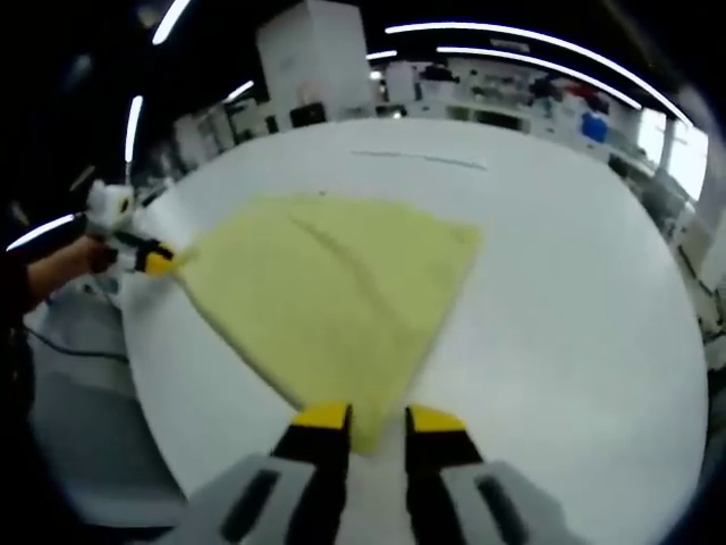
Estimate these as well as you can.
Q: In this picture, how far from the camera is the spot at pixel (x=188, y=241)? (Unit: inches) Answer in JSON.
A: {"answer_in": 13.0}
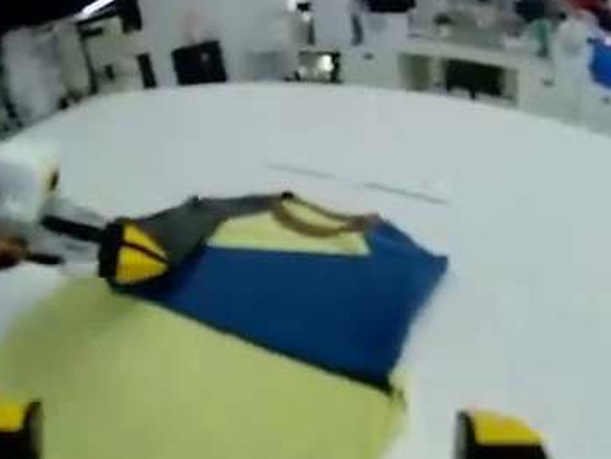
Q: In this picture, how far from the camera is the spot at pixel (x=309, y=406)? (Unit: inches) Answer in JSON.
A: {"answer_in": 8.9}
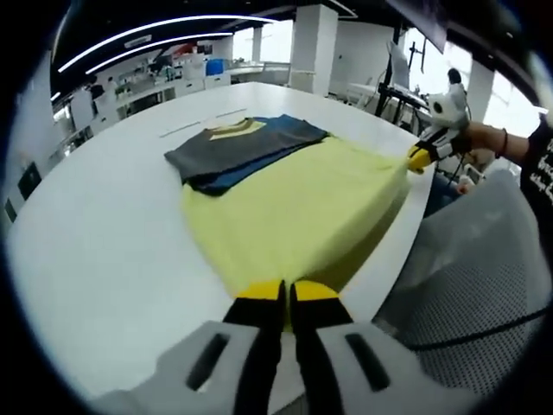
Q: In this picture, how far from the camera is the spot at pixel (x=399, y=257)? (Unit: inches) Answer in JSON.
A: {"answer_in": 7.5}
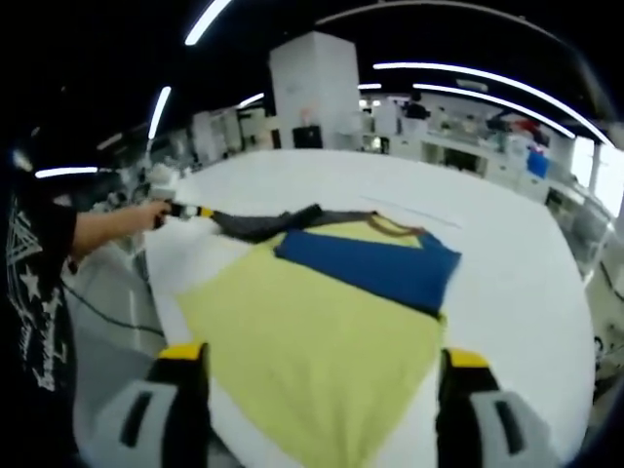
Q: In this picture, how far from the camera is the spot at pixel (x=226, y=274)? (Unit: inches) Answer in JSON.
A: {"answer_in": 13.8}
